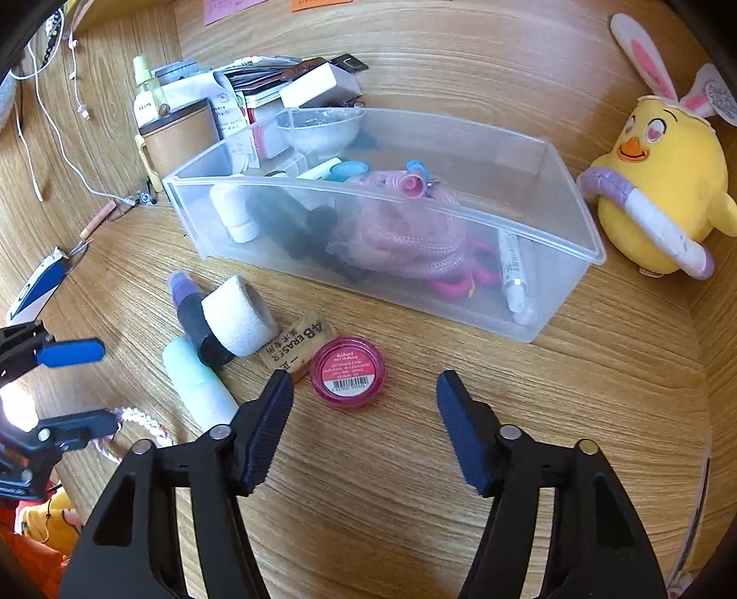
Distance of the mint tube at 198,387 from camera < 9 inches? yep
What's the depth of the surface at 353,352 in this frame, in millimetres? Close to 137 millimetres.
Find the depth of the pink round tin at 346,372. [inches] Looks like 5.1 inches.
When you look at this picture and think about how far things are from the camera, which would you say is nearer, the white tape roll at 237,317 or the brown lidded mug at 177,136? The white tape roll is closer to the camera.
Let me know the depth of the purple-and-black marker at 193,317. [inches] 5.4 inches or so.
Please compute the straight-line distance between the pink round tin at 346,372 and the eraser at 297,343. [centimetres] Roughly 3.0 centimetres.
